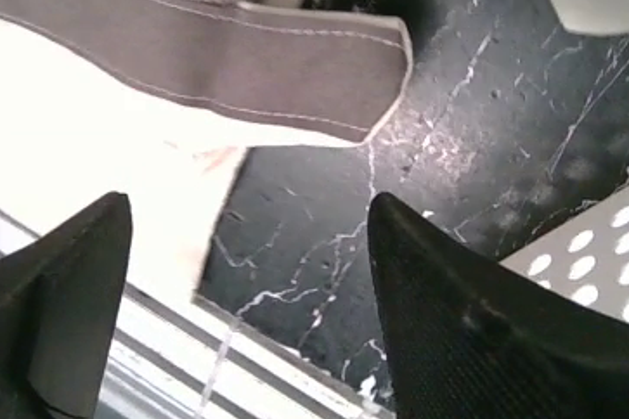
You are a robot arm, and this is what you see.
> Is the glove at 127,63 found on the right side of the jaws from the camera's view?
No.
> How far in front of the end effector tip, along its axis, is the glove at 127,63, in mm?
About 98 mm, forward only.
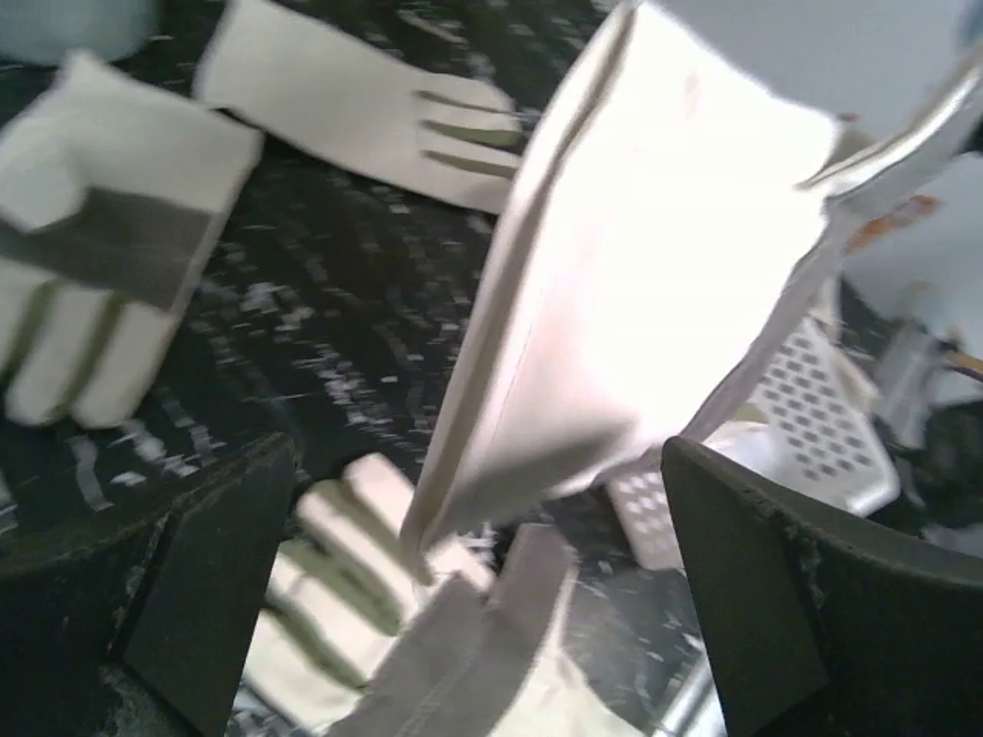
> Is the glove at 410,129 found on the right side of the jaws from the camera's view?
No.
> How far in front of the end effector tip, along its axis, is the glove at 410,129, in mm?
About 396 mm, forward only.
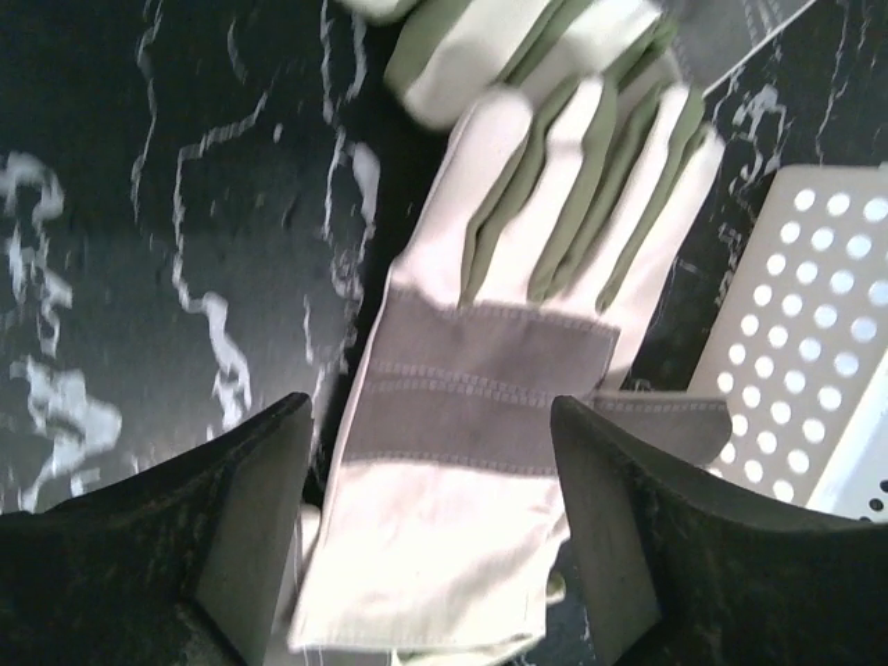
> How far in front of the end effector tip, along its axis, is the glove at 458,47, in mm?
About 97 mm, forward only.
